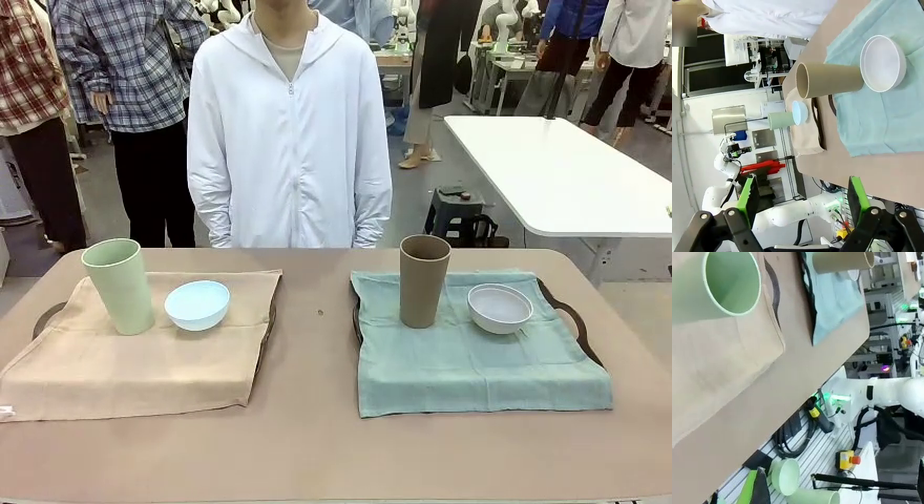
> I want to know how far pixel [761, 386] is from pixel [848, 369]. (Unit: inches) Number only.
101
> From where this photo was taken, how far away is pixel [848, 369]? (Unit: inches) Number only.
121
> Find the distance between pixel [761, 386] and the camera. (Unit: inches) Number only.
23
